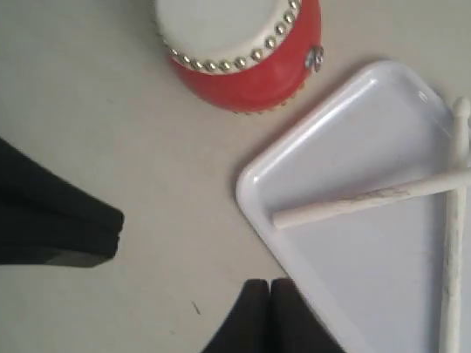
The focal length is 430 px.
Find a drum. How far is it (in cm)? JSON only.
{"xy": [244, 54], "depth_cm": 33.8}
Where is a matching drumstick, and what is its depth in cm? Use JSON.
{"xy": [450, 327], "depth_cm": 34.6}
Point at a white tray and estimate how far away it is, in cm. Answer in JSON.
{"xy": [365, 268], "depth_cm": 38.1}
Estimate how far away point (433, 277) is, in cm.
36.5
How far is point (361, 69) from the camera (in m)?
0.413
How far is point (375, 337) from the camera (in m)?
0.369
